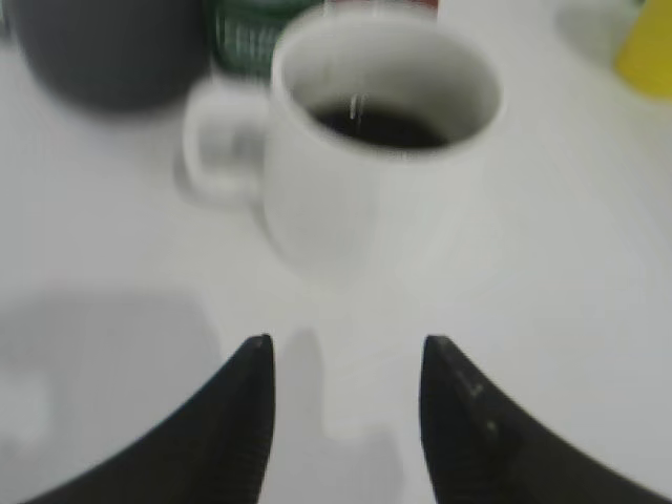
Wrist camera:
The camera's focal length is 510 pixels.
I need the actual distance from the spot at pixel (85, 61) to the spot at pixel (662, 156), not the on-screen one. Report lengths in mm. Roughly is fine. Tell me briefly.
About 298 mm apart.
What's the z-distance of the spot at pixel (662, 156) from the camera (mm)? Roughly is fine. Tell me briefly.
Depth: 289 mm.
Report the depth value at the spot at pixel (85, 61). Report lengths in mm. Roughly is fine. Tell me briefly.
228 mm or so.
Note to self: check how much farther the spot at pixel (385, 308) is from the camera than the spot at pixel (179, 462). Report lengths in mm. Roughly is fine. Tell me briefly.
About 153 mm.
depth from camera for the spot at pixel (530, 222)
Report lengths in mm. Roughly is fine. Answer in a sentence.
Its depth is about 255 mm.
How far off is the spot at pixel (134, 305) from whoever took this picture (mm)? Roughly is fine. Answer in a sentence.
The depth is 213 mm.
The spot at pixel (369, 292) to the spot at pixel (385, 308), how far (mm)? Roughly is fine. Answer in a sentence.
I get 10 mm.
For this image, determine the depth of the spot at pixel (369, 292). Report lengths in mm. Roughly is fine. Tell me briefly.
225 mm, roughly.
